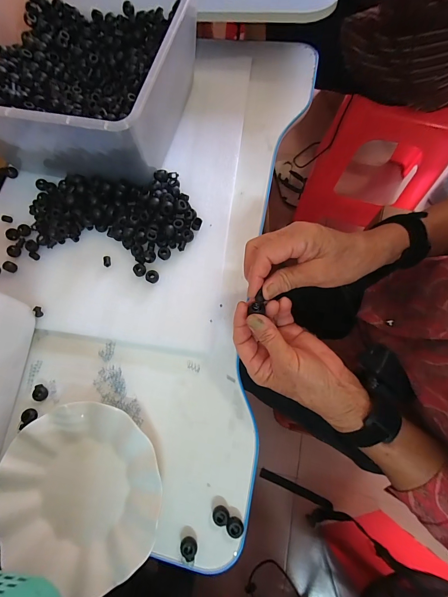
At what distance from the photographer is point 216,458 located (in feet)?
1.089

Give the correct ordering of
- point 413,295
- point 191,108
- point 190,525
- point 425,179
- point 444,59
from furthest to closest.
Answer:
point 425,179, point 444,59, point 191,108, point 413,295, point 190,525

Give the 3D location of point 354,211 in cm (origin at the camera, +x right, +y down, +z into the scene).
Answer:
(40.7, -28.0, 97.7)

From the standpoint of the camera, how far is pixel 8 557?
279 millimetres

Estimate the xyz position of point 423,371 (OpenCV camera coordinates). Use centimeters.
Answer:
(20.6, 7.8, 32.5)

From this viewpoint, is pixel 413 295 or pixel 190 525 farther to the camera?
pixel 413 295

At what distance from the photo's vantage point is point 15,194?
0.428 meters

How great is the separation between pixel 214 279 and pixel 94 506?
0.304 m

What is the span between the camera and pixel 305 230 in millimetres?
281

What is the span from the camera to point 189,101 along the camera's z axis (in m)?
0.480

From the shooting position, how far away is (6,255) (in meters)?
0.386

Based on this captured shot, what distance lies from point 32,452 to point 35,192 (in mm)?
370

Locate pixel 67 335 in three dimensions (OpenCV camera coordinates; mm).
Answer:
(-216, 50, 369)

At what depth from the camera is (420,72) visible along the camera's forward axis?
62.1 centimetres

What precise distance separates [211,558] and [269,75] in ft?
2.310

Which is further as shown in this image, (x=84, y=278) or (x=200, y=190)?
(x=200, y=190)

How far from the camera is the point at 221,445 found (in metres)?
0.336

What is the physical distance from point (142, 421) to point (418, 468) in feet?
0.947

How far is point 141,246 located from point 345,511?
3.104 ft

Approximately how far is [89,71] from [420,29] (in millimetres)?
599

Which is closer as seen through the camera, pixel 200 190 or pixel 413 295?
pixel 413 295

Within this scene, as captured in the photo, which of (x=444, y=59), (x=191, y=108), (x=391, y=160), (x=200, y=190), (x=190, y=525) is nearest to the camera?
(x=190, y=525)

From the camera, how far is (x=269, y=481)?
892mm
